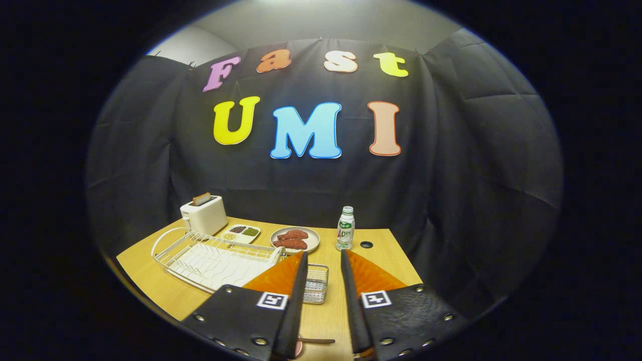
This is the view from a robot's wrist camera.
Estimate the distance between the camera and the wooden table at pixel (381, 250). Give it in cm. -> 56.4 centimetres.
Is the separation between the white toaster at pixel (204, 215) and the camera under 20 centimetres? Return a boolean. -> False
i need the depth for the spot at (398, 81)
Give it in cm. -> 63.0 centimetres.
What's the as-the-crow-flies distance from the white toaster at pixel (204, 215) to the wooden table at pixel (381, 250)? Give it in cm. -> 72.2 centimetres.
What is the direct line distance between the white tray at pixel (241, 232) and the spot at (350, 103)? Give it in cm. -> 83.1 centimetres.
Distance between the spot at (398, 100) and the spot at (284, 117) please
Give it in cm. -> 57.7 centimetres.
